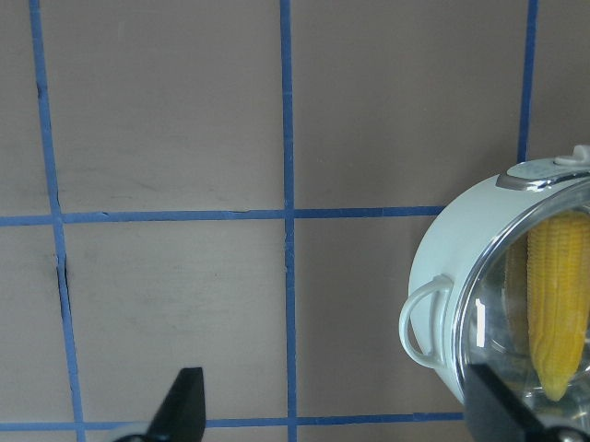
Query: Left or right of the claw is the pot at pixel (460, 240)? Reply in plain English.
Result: To grasp the pot at pixel (460, 240), the jaws have to slide right.
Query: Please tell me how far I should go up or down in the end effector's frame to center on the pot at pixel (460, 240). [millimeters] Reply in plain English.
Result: Seen from the wrist camera, the pot at pixel (460, 240) sits off the gripper axis vertically, at 23mm up.
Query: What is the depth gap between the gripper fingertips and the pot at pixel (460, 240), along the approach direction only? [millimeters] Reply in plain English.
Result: The gripper's remaining advance to be level with the pot at pixel (460, 240) is 189mm.
